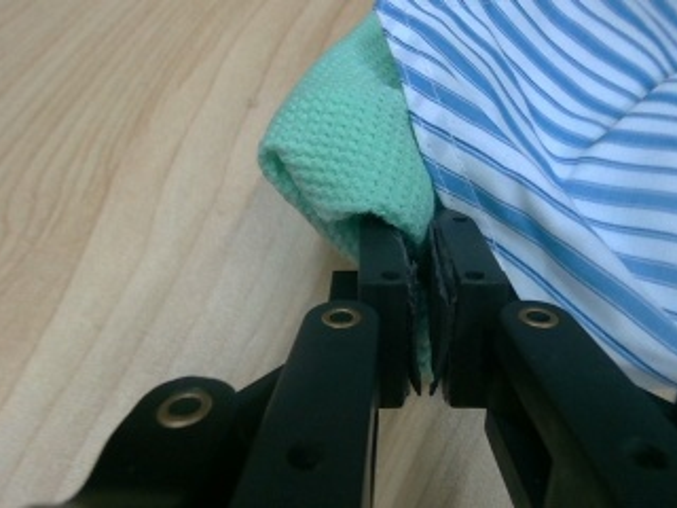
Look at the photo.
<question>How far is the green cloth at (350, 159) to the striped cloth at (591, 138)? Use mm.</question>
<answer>83 mm</answer>
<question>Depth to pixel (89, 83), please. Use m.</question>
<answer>0.160 m</answer>
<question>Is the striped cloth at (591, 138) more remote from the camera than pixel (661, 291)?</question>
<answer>yes</answer>
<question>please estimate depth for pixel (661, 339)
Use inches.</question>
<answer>3.6 in</answer>
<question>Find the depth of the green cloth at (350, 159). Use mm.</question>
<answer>94 mm</answer>
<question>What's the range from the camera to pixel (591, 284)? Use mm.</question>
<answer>99 mm</answer>
